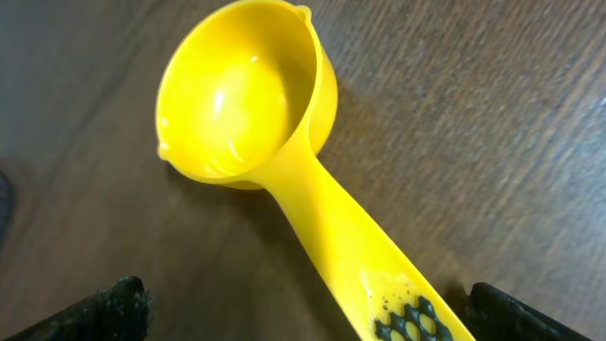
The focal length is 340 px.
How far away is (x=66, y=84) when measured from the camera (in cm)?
19.5

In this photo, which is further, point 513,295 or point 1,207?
point 1,207

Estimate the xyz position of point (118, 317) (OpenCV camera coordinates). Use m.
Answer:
(-0.045, 0.036, 0.082)

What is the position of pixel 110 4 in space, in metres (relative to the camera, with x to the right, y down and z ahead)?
(-0.111, -0.096, 0.194)

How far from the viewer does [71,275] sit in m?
0.163

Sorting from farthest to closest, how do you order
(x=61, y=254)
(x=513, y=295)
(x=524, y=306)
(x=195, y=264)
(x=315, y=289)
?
(x=61, y=254), (x=195, y=264), (x=315, y=289), (x=513, y=295), (x=524, y=306)

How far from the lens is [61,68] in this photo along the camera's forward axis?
20.0 cm

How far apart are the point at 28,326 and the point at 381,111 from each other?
19.8 centimetres

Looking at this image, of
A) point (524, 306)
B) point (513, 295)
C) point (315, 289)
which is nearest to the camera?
point (524, 306)

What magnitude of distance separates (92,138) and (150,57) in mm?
53

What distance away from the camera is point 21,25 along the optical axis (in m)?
0.226

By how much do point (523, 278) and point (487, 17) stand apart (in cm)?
8.7

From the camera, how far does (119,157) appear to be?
0.548ft

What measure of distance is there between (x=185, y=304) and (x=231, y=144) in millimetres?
68

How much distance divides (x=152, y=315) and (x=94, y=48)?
0.496 ft

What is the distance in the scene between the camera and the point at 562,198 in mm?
96

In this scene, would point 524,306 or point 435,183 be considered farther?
point 435,183

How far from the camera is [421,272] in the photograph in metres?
0.106

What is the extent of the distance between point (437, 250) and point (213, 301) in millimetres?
87

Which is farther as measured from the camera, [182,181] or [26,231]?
[26,231]

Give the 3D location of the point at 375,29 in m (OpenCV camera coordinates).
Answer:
(0.028, -0.055, 0.130)

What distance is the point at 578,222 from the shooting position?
9.4 cm

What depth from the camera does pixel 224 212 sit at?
138 mm
